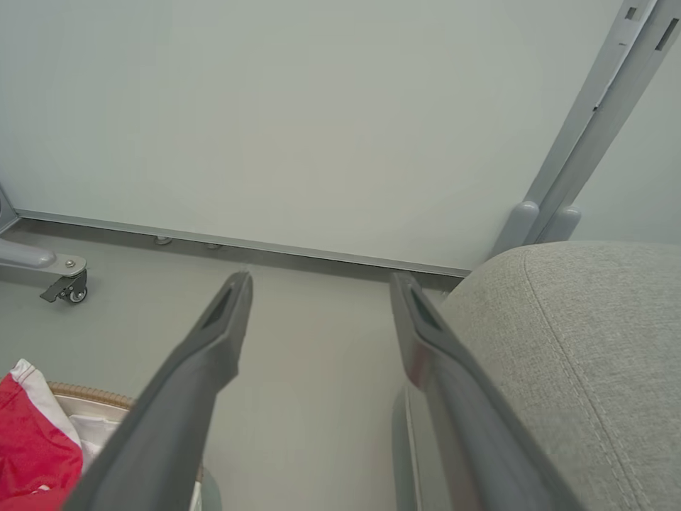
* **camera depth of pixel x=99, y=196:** 0.603 metres.
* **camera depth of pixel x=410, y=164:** 0.541 metres.
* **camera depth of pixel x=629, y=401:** 0.203 metres.
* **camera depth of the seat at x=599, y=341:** 0.233 metres.
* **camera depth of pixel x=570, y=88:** 0.467 metres.
